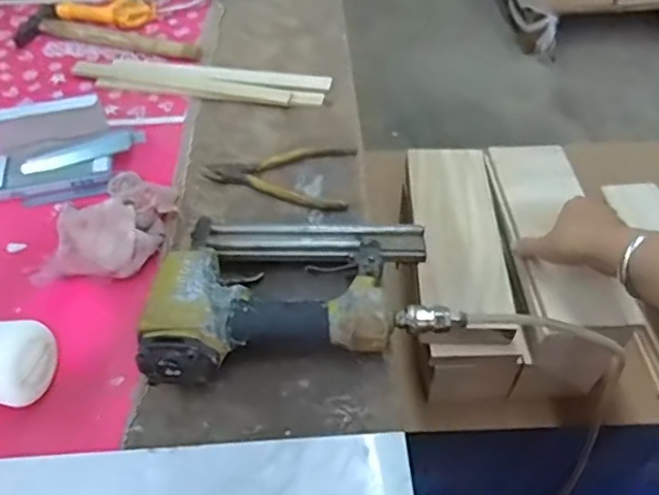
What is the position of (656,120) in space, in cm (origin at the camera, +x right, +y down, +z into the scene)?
(94.7, -36.9, 175.2)

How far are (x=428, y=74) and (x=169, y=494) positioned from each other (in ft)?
5.089

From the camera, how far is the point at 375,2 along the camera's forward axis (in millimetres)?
2314

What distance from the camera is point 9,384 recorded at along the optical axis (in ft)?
1.515

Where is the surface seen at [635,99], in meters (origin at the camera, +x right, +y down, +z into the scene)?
(0.913, -0.440, 1.801)

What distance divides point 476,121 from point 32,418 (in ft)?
5.008

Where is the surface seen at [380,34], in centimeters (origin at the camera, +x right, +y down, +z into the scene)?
(19.7, -82.2, 233.6)

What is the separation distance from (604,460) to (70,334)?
0.829m

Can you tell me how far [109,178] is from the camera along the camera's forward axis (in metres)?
0.632

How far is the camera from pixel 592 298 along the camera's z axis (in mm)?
647

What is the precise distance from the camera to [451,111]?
176.8 centimetres

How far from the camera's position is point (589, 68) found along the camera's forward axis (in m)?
1.858

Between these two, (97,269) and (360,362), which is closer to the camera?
(360,362)

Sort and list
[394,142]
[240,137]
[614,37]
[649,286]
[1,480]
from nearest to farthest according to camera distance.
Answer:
[1,480] → [649,286] → [240,137] → [394,142] → [614,37]

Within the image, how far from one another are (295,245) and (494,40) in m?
1.672

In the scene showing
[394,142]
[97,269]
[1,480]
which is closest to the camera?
[1,480]

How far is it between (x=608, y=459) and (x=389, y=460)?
2.200ft

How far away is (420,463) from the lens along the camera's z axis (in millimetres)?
927

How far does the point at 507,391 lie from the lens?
748mm

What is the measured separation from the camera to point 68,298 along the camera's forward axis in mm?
547

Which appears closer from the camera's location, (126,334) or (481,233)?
(126,334)

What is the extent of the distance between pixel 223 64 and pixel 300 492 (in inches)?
21.51

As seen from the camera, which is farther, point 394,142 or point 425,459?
point 394,142
